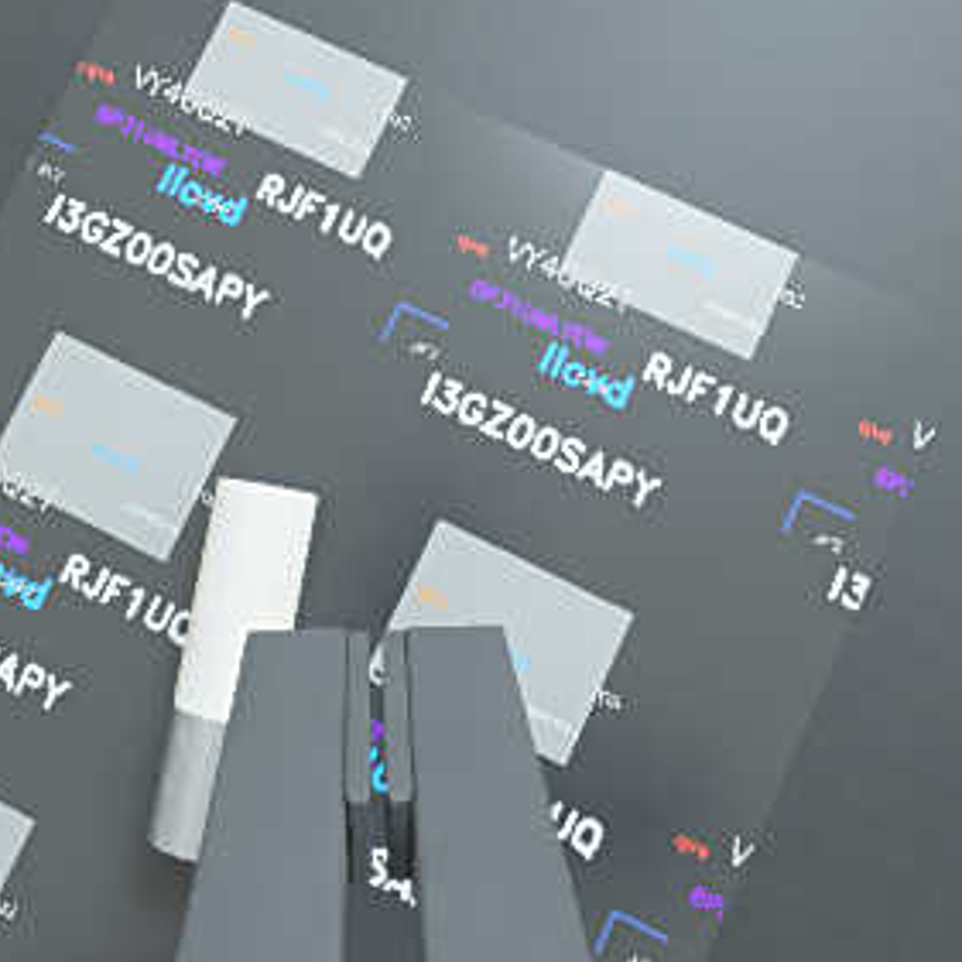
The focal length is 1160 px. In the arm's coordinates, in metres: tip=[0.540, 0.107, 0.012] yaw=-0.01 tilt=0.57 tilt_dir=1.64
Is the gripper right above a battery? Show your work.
Battery: at (224, 611)
Spot straight below the gripper: (393, 619)
Error right in the image ≈ -0.022 m
Error up in the image ≈ 0.003 m
Image right, in the arm's axes = (cos(yaw), sin(yaw)) = (cos(-0.01), sin(-0.01)) = (1.000, -0.010)
Image up, in the arm's axes = (-sin(yaw), cos(yaw)) = (0.010, 1.000)
Move = error right × image right + error up × image up = -0.022 × (1.000, -0.010) + 0.003 × (0.010, 1.000) = (-0.022, 0.003) m
Target = tip + move = (0.540, 0.107) + (-0.022, 0.003) = (0.518, 0.110) m
Distance to move = √((-0.022)² + 0.003²) = 0.022 m
Lined up (within 0.02 m)? 0.022 ≥ 0.02, so no
